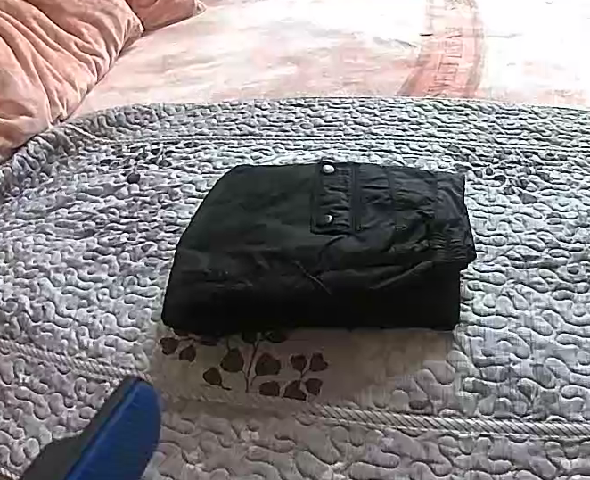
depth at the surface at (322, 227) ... 0.589 m
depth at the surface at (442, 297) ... 0.547 m
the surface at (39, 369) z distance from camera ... 0.608 m
